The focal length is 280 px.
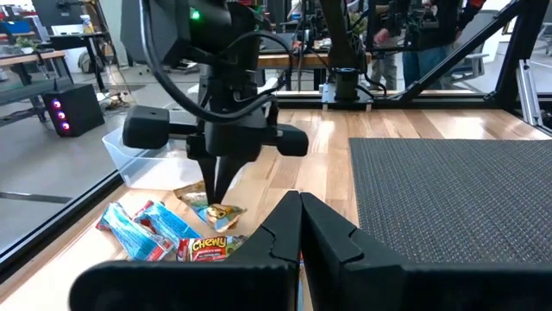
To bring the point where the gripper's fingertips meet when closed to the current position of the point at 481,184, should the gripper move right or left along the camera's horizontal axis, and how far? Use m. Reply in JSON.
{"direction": "right", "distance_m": 0.272}

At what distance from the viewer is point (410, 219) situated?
33.1 cm

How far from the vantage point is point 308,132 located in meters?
0.597

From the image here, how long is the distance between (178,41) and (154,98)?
13.414 ft

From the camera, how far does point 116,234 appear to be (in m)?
0.314

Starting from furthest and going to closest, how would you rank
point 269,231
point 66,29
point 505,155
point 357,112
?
point 66,29
point 357,112
point 505,155
point 269,231

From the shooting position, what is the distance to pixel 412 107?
26.91 inches

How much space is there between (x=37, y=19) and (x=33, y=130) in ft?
3.985

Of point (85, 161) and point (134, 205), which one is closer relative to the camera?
point (134, 205)

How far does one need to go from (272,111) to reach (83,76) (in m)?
4.471

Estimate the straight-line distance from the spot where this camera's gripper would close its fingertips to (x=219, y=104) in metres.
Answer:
0.178

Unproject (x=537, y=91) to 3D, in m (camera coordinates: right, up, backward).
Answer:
(0.572, 0.148, -0.609)

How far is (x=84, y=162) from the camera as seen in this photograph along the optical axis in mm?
2354

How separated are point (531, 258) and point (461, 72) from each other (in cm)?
378.3

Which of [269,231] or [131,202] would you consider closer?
[269,231]

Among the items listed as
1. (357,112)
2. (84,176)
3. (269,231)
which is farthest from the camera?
(84,176)

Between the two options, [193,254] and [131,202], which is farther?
[131,202]

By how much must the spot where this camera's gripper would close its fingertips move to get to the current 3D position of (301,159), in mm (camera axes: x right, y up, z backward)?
(30, 17, -378)

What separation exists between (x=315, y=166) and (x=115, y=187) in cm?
32.5

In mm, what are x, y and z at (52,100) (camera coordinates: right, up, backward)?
(-2154, 548, -2630)

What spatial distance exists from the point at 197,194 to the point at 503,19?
2.250 ft

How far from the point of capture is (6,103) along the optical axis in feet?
7.715

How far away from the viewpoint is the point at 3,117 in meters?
2.927

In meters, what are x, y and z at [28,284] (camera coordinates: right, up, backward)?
(-0.254, -0.128, -0.281)

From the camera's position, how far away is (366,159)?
1.547 ft

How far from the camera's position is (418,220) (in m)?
0.328

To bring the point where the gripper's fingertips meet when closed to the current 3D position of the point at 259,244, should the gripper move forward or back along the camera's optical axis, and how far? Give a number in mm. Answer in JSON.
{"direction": "back", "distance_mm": 44}
